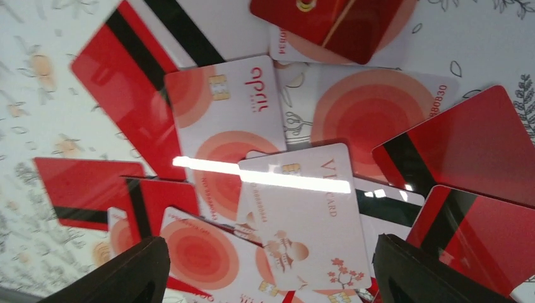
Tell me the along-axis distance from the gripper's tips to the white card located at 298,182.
The white card located at 298,182 is 1.8 inches ahead.
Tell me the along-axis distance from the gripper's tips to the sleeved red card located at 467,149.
The sleeved red card located at 467,149 is 1.3 inches ahead.
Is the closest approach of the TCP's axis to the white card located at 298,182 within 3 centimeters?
Yes.
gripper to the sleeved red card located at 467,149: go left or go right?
Right.
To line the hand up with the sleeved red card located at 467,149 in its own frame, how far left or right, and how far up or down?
To center the sleeved red card located at 467,149 on the tool axis, the gripper moves 3.2 inches right and 1.0 inches up.
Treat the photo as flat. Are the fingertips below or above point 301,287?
In the photo, the fingertips are above point 301,287.
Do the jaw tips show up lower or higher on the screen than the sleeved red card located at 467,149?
The jaw tips are lower in the picture.
